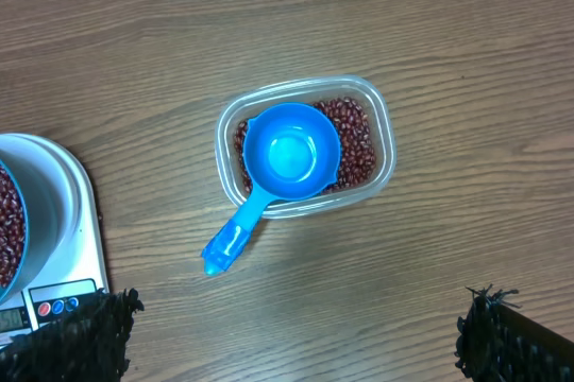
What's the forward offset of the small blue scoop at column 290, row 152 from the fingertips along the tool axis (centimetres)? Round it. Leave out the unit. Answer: 25
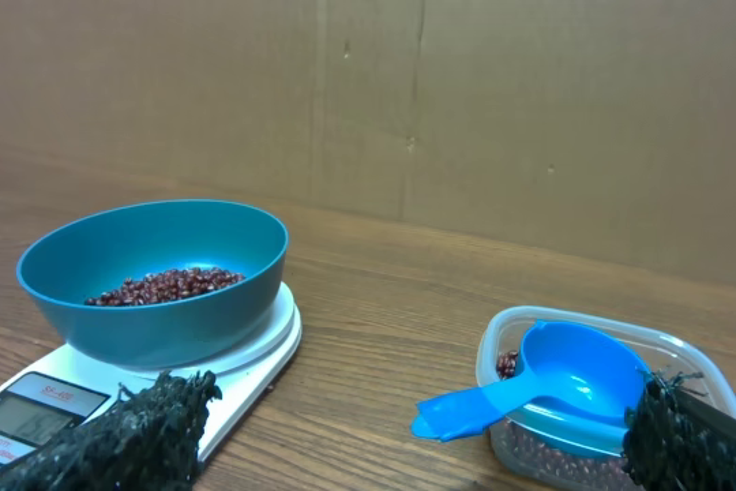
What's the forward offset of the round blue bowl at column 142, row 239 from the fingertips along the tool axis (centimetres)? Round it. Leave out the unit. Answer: 27
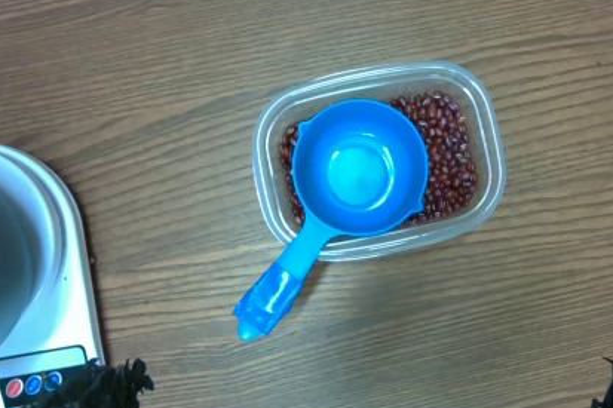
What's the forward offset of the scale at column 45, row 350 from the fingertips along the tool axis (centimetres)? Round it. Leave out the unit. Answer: 21
